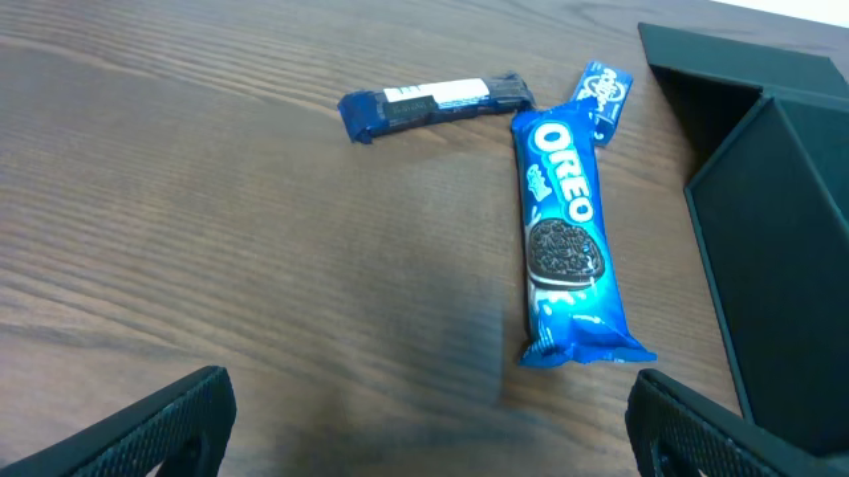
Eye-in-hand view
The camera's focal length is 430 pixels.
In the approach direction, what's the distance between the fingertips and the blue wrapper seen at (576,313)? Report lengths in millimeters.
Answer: 87 mm.
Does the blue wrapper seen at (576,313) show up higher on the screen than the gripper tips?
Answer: Yes.
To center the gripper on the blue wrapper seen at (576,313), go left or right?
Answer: Right.
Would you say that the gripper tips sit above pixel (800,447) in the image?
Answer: Yes.
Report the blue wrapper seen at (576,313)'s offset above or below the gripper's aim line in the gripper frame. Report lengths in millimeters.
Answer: Down: 42 mm.
